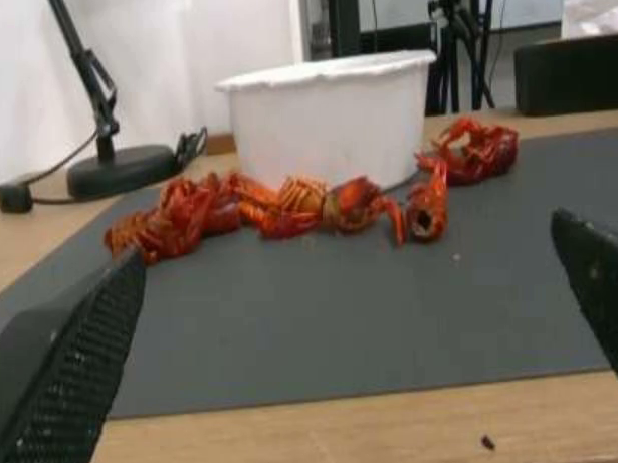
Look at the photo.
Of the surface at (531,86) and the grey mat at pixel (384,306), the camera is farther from the surface at (531,86).
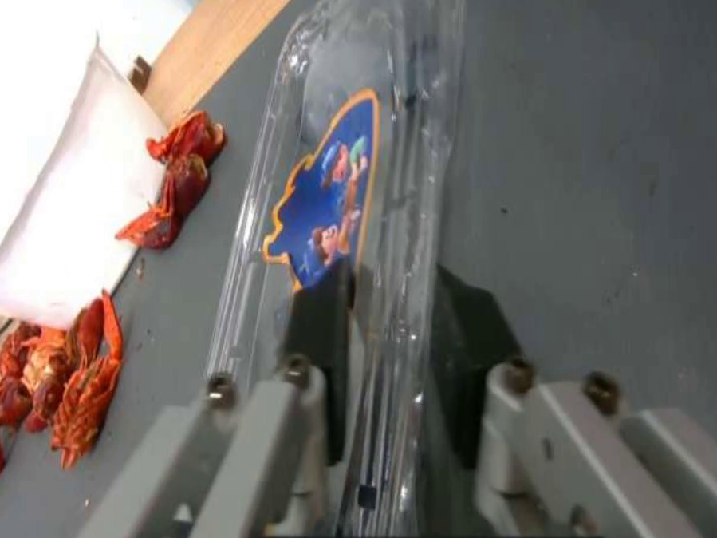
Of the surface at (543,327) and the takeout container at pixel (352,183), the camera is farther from the takeout container at pixel (352,183).
